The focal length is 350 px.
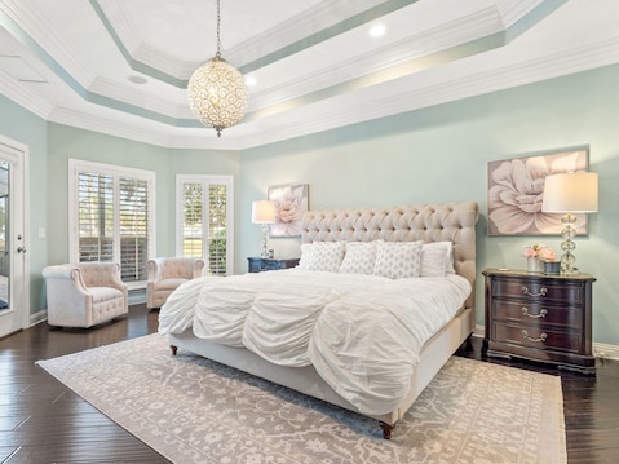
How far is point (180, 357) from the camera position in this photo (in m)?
3.30

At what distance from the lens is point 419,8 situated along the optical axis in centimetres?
330

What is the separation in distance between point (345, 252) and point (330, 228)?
737 millimetres

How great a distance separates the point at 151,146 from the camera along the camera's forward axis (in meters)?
5.88

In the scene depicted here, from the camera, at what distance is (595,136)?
3597 mm

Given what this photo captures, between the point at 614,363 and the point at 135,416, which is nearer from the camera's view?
the point at 135,416

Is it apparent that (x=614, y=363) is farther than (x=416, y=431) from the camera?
Yes

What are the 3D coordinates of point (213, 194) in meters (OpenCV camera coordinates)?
(-1.81, -0.70, 6.31)

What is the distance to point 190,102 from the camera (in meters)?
3.11

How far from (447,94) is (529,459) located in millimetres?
3745

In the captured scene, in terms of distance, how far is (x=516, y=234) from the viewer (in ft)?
13.0

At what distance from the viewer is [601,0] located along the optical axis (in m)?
2.91

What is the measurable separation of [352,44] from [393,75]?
0.59m

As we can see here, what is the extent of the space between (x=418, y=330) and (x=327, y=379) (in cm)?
67

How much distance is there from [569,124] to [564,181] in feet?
2.62

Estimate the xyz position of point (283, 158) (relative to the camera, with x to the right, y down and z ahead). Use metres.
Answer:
(-0.47, -1.25, 5.84)

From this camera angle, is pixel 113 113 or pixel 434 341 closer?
pixel 434 341

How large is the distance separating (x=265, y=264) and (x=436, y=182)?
273 centimetres

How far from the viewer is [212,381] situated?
2773 mm

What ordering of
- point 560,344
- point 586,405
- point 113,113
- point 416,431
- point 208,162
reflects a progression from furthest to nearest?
point 208,162 → point 113,113 → point 560,344 → point 586,405 → point 416,431

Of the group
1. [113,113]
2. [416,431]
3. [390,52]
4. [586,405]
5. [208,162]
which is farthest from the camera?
[208,162]

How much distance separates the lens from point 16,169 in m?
4.02

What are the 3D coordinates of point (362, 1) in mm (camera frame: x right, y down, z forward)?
(501, -2260, 3440)
